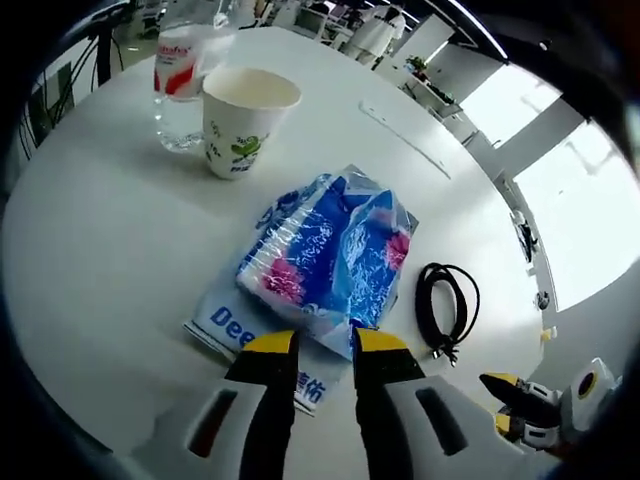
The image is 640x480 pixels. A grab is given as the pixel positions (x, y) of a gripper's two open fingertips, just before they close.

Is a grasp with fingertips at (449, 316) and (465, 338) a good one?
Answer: Yes

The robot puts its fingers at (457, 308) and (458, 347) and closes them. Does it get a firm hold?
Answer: No

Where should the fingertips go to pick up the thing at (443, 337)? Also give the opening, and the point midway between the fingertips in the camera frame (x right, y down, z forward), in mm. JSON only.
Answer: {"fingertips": [[423, 366], [436, 316]], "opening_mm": 63, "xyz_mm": [116, 113, 192]}

